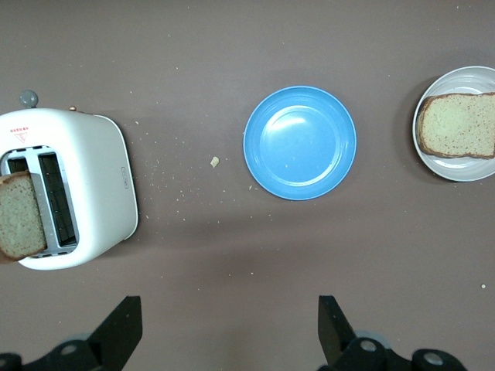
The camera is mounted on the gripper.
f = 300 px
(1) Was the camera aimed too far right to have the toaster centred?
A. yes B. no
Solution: A
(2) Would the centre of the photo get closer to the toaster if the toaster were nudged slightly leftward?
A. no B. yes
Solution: A
